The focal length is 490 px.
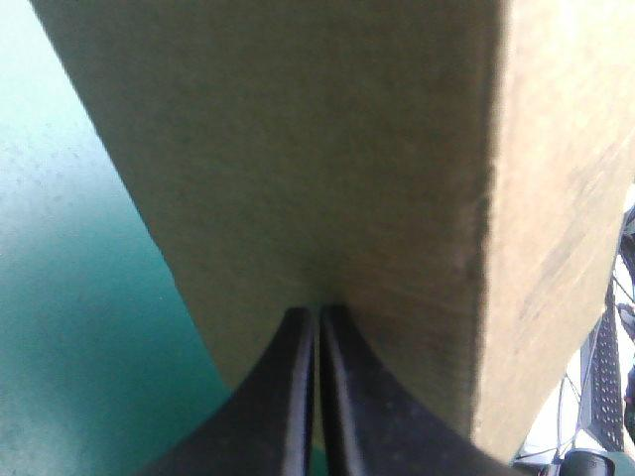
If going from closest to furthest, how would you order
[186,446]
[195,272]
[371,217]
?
[186,446] < [371,217] < [195,272]

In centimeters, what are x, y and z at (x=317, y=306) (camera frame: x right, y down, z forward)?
(0.1, 2.4, 12.5)

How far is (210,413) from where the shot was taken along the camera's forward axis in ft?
1.124

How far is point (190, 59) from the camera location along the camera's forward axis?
0.335 feet

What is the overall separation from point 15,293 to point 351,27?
28.9 cm

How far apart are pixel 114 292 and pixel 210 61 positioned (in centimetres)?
26.6

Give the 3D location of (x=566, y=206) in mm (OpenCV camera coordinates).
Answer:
(57, -2, 112)

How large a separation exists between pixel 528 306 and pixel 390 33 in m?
0.076

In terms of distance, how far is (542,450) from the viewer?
60.1 centimetres

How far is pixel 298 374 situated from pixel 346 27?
5.8 centimetres

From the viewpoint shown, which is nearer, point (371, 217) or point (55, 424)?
point (371, 217)

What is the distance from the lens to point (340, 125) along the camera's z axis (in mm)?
86

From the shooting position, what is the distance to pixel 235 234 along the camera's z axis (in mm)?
131

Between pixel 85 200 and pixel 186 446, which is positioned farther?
pixel 85 200

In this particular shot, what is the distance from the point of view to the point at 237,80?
96mm

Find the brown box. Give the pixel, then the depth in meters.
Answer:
[327,148], 0.091 meters

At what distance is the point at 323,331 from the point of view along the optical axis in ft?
0.337

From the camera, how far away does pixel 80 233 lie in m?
0.322
